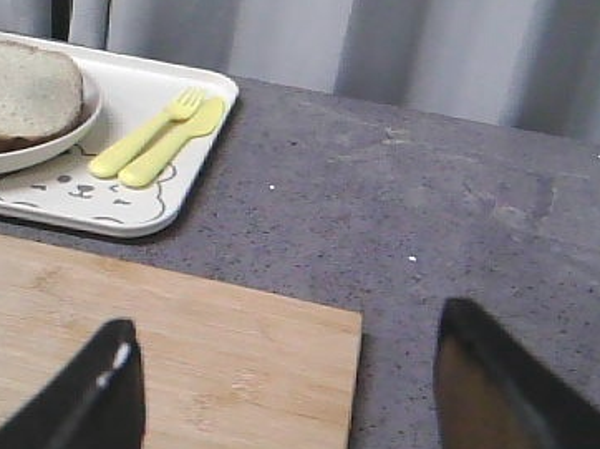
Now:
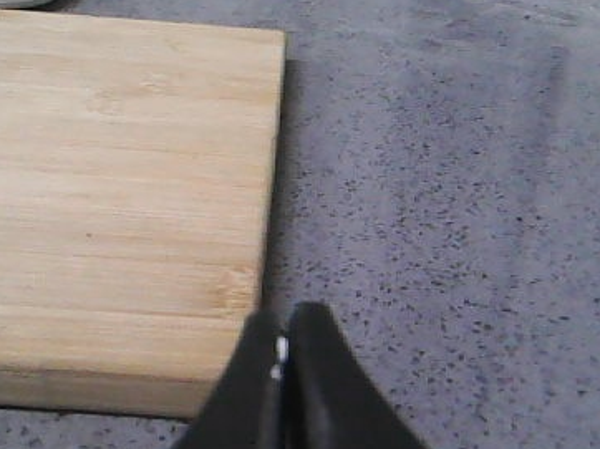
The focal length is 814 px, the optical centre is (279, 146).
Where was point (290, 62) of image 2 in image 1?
[364, 339]
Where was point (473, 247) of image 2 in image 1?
out of view
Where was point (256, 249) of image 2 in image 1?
out of view
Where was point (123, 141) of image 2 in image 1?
out of view
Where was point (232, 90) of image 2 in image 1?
[310, 404]
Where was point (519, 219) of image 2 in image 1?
out of view
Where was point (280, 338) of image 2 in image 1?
on the gripper
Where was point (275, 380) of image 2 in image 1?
on the gripper
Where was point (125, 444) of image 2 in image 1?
out of view
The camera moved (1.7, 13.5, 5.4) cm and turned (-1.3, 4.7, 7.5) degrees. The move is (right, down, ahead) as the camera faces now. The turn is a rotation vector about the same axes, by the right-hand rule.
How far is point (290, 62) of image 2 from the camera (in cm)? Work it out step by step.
Match in image 1: (364, 339)
Lens distortion: small
With the camera's turn undone = (364, 339) rotated by (1.3, -4.7, -7.5) degrees = (320, 310)
Disparity in y = 310 − 62 = 248 px
Pixels from centre = 310 − 146 = 164 px
Depth = (focal length × move down − pixels from centre × move ahead) ÷ disparity = (814 × 13.5 − 164 × 5.4) ÷ 248 = (10989 − 885.6) ÷ 248 = 10103.4 ÷ 248 = 40.7 cm
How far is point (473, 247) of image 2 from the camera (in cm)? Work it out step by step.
Match in image 1: out of view, so can't triangulate
Estimated depth ≈ 27.4 cm
